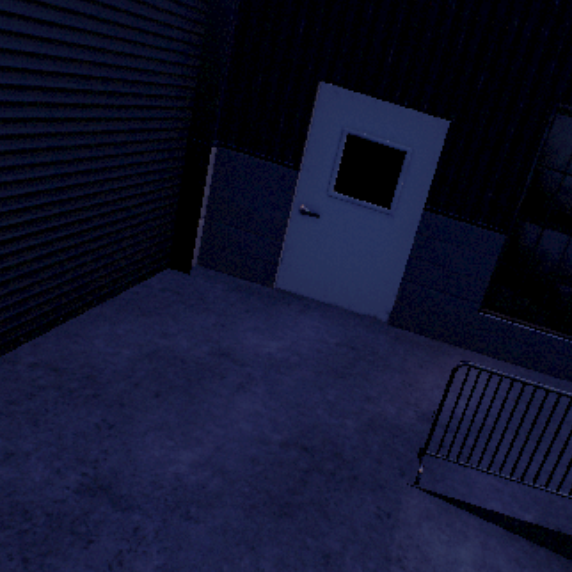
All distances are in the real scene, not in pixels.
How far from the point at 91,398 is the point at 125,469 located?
0.83 m

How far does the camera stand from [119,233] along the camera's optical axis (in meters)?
5.87

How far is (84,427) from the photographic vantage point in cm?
411

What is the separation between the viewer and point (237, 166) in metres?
6.95

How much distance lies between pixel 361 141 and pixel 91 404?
158 inches

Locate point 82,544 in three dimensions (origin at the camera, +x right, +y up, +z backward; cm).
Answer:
(-104, -138, -319)

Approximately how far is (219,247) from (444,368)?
3.14 m

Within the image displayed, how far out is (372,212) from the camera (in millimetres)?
6712

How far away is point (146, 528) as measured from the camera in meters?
3.35

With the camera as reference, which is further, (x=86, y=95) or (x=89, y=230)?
(x=89, y=230)

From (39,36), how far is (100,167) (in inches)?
49.1

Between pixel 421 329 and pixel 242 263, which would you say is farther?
pixel 242 263

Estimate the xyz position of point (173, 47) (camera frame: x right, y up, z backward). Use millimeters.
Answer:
(-987, 2223, -5769)

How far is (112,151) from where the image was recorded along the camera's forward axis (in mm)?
5346

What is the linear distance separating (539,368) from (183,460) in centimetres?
459

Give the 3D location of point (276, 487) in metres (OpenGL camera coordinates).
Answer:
(-0.04, -1.37, -3.84)

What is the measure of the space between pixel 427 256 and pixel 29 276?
13.2 feet

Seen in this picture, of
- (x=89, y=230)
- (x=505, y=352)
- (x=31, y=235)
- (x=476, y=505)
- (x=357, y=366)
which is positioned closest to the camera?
(x=476, y=505)

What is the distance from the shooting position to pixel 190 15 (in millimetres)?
5901

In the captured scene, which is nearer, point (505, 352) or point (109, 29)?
point (109, 29)

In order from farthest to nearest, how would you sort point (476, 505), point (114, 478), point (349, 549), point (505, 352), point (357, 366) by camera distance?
point (505, 352)
point (357, 366)
point (476, 505)
point (114, 478)
point (349, 549)

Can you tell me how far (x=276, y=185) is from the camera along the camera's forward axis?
22.6 feet

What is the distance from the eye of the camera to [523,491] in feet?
13.9
